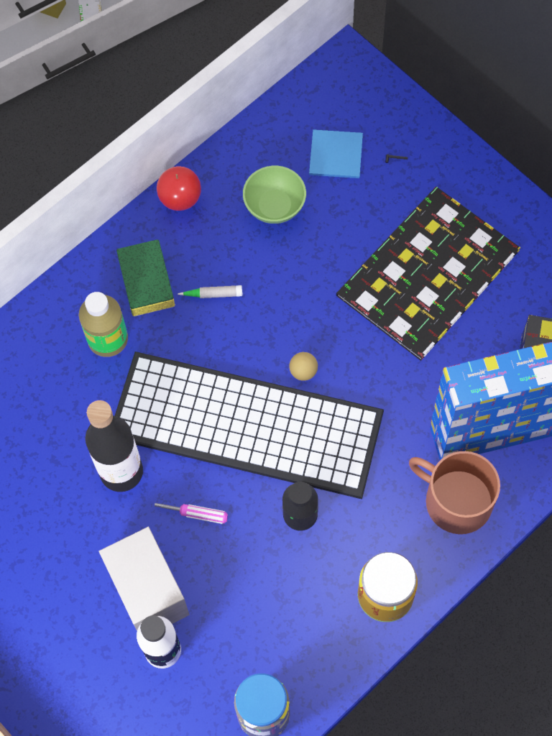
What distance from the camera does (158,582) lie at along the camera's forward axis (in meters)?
1.83

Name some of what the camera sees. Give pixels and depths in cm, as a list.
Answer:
- marker (215, 292): 207.0 cm
- screwdriver (198, 512): 194.6 cm

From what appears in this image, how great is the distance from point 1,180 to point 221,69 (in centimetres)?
100.5

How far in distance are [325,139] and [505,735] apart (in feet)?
3.55

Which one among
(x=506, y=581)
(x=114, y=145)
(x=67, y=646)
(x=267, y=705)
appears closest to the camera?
(x=267, y=705)

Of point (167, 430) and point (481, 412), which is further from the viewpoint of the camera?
point (167, 430)

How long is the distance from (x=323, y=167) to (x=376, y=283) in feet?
0.67

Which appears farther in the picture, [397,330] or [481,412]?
[397,330]

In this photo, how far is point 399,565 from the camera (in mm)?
1832

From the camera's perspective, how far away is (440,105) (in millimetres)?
2197

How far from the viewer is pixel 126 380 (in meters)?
2.02

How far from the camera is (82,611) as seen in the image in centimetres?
191.4

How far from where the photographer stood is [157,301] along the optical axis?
204.8cm

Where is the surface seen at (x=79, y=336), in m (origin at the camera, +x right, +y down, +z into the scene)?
(-0.279, -0.045, 2.064)

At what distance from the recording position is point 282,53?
7.102 ft

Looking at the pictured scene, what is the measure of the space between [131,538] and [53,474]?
0.19m

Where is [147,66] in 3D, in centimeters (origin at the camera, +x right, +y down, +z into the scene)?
(-26.8, -63.1, 304.2)

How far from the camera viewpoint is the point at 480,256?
2.09m
